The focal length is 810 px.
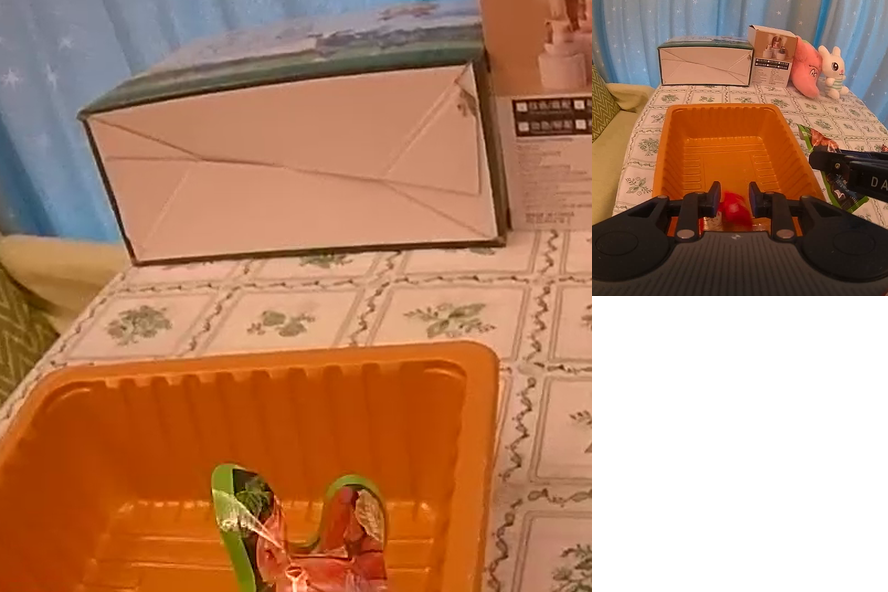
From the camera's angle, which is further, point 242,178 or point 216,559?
point 242,178

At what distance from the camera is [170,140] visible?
551 mm

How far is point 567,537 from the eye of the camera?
0.31m

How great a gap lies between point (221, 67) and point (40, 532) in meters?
0.35

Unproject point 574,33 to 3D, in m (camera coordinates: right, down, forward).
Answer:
(0.159, -0.158, 0.450)

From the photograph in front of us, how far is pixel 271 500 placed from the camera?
0.16 metres

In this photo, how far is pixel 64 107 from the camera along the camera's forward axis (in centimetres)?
120.2

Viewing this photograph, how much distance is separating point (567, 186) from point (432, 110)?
0.10 metres

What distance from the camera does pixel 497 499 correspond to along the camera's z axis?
33.5 centimetres

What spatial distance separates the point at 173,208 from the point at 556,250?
0.26m

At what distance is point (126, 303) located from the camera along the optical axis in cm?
56.7

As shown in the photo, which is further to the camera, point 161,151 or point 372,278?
point 161,151

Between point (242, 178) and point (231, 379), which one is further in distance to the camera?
point (242, 178)

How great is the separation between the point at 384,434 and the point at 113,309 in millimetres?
284

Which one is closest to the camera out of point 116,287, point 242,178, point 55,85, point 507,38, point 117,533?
point 117,533

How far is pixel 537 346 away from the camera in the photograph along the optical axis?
0.42 meters

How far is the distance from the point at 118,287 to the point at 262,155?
0.15 metres

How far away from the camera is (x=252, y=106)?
0.52m

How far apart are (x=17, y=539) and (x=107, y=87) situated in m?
0.92

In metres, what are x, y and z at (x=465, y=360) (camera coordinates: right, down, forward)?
(0.067, 0.025, 0.320)

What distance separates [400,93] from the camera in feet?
1.59

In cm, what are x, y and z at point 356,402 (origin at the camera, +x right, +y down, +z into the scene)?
(2.5, 4.4, 34.0)

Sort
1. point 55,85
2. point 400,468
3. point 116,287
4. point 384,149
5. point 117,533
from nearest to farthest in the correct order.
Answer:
point 400,468 < point 117,533 < point 384,149 < point 116,287 < point 55,85
